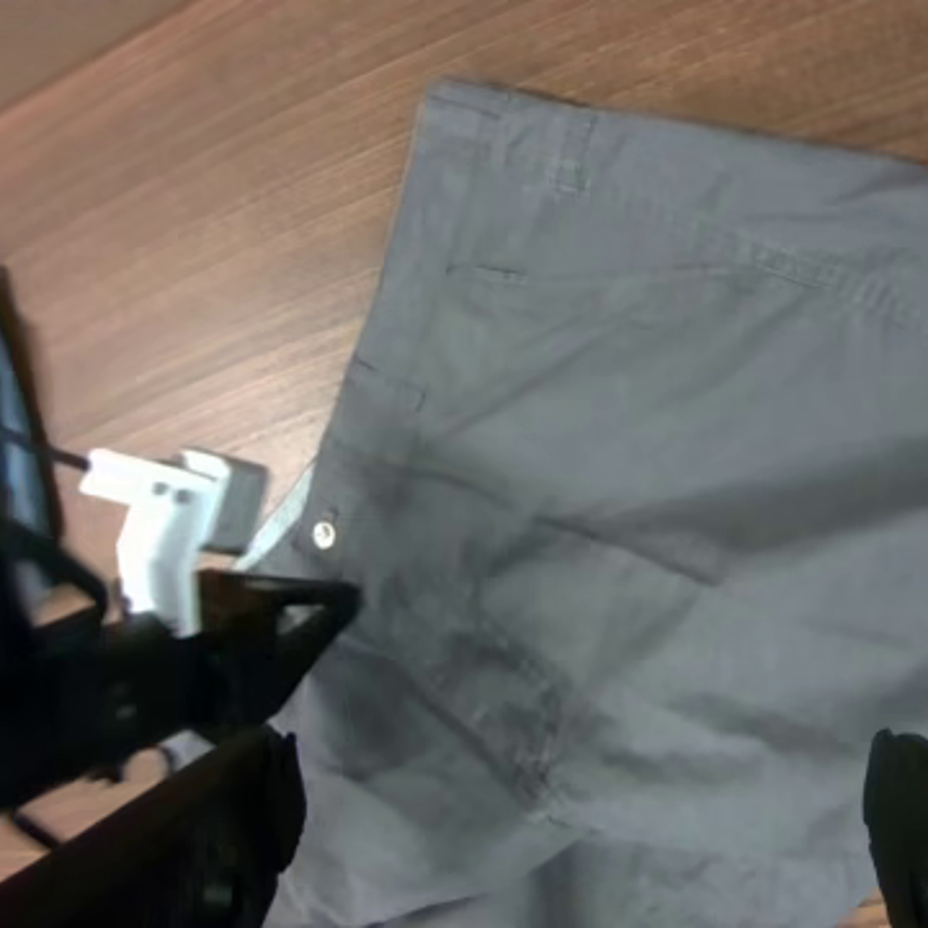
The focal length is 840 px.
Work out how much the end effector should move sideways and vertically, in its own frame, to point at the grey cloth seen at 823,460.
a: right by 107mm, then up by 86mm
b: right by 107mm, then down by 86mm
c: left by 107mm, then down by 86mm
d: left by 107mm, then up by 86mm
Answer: b
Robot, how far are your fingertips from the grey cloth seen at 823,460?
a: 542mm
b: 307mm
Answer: b
